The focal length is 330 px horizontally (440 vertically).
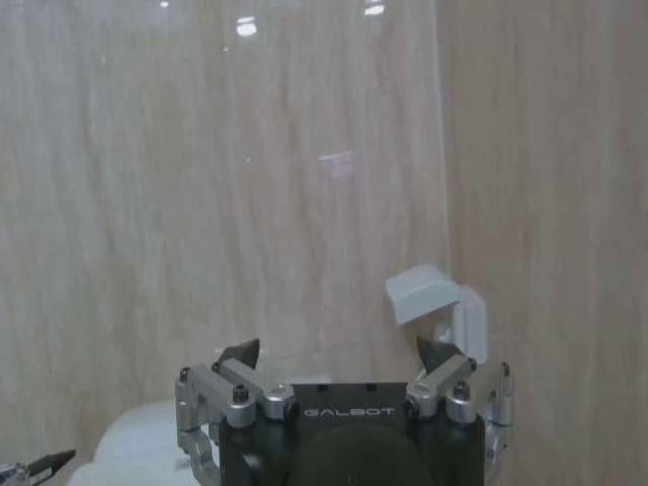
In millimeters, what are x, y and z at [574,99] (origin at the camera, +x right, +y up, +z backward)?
(248, 111, -329)

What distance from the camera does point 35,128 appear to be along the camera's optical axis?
65.8 cm

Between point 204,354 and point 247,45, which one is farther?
point 204,354

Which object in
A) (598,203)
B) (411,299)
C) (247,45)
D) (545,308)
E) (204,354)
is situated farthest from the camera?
(204,354)

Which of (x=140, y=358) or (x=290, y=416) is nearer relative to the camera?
(x=290, y=416)

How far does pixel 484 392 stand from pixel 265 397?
3.89 inches

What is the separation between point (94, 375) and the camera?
2.310 feet

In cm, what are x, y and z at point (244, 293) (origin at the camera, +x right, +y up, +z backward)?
(-17.2, -7.1, -68.5)

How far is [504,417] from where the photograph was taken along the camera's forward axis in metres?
0.165

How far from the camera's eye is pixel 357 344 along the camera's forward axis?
69.8 cm

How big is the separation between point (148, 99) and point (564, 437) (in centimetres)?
78.4

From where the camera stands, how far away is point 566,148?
0.344 metres

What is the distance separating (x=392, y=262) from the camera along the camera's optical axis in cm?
68.0

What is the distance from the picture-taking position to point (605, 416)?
1.053 feet

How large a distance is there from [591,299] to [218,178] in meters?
0.602

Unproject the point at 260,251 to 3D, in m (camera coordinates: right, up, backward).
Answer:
(-0.136, -0.006, -0.676)

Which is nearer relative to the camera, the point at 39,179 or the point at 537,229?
the point at 537,229

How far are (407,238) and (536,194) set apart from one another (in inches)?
11.55

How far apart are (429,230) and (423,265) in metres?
0.078

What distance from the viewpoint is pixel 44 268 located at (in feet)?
2.231

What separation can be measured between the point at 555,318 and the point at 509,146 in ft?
0.579

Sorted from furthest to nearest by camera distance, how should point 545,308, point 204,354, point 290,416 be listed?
1. point 204,354
2. point 545,308
3. point 290,416

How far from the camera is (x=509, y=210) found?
0.452 meters
